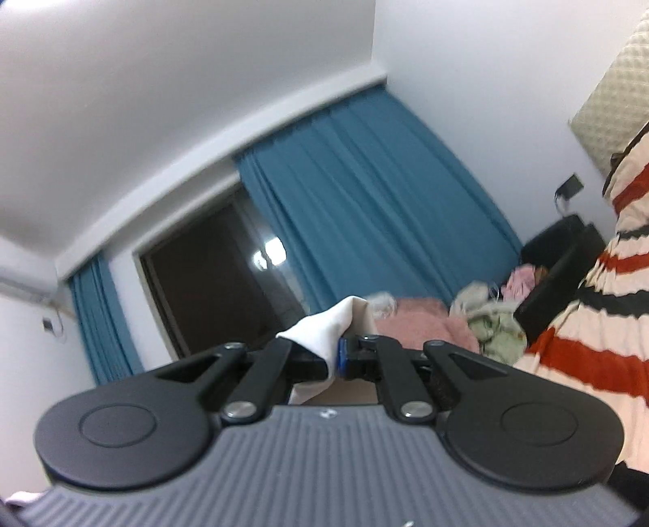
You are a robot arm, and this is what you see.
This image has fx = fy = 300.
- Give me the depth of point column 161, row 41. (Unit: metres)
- 1.17 meters.
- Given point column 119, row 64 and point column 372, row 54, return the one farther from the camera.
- Point column 372, row 54.
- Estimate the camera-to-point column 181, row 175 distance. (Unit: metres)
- 1.94 meters.
